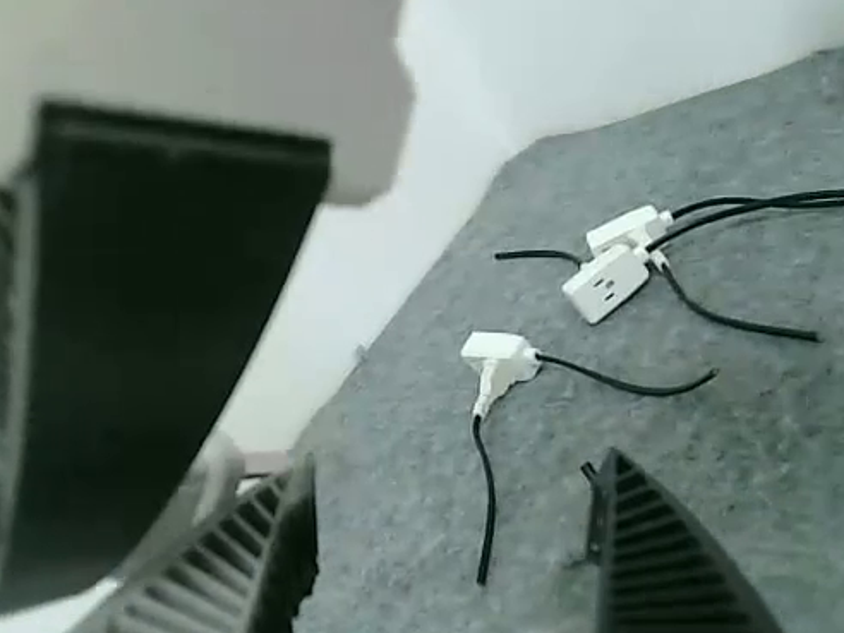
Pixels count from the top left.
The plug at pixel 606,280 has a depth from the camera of 49.1 cm.
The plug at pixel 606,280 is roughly 3.2 cm across.
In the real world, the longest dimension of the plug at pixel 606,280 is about 5.3 cm.
